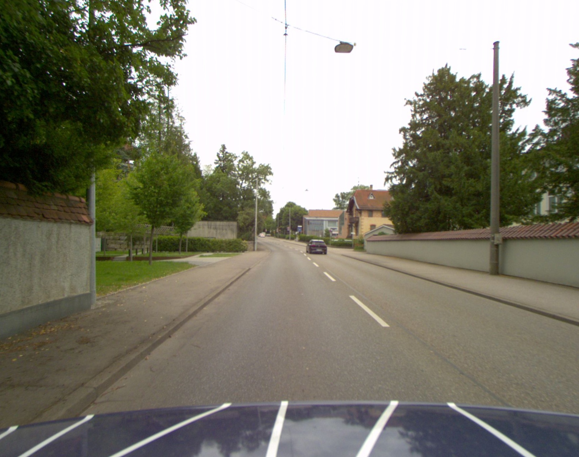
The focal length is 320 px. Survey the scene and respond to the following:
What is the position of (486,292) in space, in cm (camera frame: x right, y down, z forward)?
(593, 195, 979)

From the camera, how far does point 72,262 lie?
5812 millimetres

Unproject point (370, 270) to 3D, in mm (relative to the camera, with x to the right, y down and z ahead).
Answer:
(4386, 2282, 17600)

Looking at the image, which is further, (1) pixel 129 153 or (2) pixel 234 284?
(2) pixel 234 284

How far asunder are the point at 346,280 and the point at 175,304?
7234mm

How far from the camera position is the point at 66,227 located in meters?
5.59

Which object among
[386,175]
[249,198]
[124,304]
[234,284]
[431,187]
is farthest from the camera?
[249,198]

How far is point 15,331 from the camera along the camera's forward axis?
4.52 m

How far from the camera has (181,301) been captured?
8057 millimetres

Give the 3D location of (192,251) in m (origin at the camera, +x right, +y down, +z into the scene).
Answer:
(-10.17, 2.42, 33.93)

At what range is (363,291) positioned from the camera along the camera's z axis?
10118mm

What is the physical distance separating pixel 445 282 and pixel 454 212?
9.77 meters

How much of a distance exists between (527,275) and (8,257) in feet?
46.5

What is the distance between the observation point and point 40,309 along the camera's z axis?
5.04 meters

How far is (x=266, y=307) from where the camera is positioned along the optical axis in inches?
311

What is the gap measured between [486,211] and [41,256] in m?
21.5

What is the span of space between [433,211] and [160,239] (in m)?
25.7

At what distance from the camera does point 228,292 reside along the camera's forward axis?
1008 centimetres

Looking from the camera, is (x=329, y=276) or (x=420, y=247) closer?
(x=329, y=276)

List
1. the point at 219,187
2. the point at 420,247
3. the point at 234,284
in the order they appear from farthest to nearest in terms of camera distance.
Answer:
the point at 219,187
the point at 420,247
the point at 234,284

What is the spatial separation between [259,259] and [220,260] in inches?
142

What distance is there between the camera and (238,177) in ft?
202

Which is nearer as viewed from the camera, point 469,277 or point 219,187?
point 469,277
